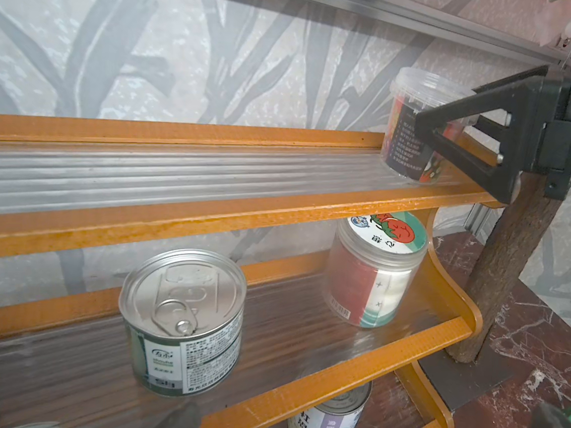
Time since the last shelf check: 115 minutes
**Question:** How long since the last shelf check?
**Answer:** 115 minutes

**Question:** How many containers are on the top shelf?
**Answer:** Just one

**Question:** Does the point at (144, 270) lie farther from the camera than the point at (127, 173)? Reply YES or NO.
**Answer:** YES

**Question:** Tell me how far into the scene the can seen at (183, 319) sits, measured from the camera. In millimeters, please. No need to be exact. Number only.
**Answer:** 228

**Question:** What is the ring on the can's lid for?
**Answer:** Pulling the lid open

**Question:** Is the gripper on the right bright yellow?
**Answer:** No, the gripper on the right is black.

